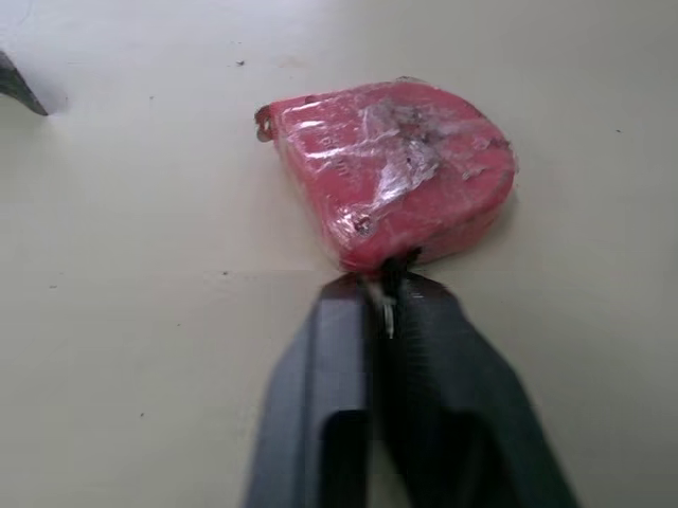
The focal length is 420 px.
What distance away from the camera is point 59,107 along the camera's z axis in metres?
0.131

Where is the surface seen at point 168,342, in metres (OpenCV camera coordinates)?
(-0.036, 0.019, 0.088)

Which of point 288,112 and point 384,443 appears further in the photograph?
point 288,112

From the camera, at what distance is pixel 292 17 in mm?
168

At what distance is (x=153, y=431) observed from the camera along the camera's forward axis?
0.254 feet

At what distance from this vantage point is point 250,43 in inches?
6.13

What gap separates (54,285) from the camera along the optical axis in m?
0.095

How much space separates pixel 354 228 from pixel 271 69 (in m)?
0.086

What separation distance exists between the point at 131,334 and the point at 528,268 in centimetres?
9.3

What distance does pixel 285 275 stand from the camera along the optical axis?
9.8 cm

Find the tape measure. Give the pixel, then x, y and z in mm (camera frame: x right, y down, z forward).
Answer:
(397, 169), at (13, -19, 95)

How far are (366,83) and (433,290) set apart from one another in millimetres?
88

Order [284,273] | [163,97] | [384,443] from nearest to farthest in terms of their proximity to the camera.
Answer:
[384,443]
[284,273]
[163,97]

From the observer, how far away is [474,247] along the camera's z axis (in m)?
0.106

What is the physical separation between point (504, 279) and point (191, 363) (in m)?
0.074

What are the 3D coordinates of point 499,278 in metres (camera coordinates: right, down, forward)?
(0.039, 0.006, 0.100)

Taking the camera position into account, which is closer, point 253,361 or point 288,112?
point 253,361

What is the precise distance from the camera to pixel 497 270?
102mm
